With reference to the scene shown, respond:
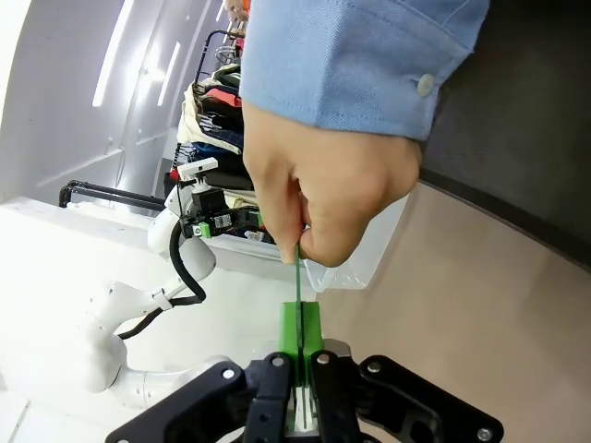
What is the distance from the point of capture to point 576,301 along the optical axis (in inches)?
8.71

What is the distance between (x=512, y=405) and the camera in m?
0.254

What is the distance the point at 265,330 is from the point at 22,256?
164.5 centimetres

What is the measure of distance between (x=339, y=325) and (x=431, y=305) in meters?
0.305

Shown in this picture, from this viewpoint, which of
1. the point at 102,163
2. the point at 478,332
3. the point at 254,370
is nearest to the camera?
the point at 254,370

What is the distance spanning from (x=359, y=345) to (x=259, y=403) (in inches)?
21.84

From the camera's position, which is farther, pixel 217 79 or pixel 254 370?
pixel 217 79

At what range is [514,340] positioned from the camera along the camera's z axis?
282 mm

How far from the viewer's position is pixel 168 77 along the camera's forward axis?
4.551 metres

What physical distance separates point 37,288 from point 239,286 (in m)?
1.368

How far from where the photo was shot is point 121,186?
4.007 metres

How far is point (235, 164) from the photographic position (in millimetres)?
1744

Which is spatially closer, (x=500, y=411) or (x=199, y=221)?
(x=500, y=411)

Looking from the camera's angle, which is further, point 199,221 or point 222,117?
point 222,117

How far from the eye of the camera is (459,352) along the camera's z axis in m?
0.356

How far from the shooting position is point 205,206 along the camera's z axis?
0.606m

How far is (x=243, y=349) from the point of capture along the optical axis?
198.1 centimetres

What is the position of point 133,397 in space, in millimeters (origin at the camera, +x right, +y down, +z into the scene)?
(-411, 425, 699)

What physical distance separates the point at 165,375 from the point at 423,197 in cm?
74.2

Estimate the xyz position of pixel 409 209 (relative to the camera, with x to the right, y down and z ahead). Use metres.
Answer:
(0.195, -0.033, 0.550)

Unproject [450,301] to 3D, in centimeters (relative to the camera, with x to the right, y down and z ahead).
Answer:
(20.3, 9.5, 40.0)

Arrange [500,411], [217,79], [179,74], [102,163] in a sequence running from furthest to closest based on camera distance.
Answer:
1. [179,74]
2. [102,163]
3. [217,79]
4. [500,411]

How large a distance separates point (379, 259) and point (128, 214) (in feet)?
6.224
